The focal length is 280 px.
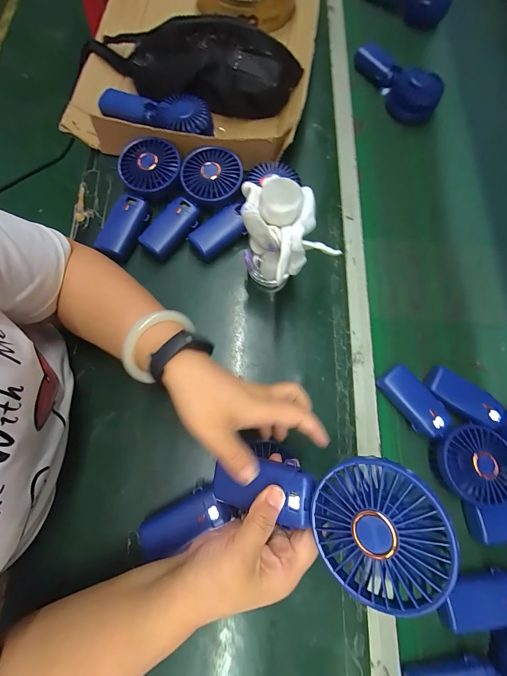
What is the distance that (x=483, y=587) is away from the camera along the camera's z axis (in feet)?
1.021

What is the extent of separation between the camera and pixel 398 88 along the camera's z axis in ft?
1.643

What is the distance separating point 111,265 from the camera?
314mm

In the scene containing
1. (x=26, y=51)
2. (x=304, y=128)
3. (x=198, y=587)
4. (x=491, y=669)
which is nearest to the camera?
(x=198, y=587)

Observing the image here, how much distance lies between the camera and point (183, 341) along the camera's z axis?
0.809 ft

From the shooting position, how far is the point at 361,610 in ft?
1.006

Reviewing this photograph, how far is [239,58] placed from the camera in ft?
1.369

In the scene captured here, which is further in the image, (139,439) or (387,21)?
(387,21)

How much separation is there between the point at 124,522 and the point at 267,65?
661 mm

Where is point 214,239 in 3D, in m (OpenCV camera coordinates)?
(-0.056, -0.141, 0.404)

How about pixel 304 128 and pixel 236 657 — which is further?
pixel 304 128

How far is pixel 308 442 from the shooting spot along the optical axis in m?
0.364

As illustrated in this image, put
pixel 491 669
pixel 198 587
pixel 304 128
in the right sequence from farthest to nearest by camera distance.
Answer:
1. pixel 304 128
2. pixel 491 669
3. pixel 198 587

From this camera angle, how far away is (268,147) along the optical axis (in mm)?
414

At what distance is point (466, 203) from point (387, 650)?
634 millimetres

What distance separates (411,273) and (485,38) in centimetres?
65.6

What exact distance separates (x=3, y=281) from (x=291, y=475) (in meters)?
0.288

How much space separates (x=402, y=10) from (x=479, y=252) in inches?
21.18

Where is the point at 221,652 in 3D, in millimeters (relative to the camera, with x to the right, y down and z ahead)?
(-33, 329, 296)

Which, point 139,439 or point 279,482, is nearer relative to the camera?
point 279,482

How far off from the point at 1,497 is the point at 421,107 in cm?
75.4

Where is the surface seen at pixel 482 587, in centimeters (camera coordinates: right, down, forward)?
(25.1, 27.4, 31.2)

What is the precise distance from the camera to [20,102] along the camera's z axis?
1289 mm
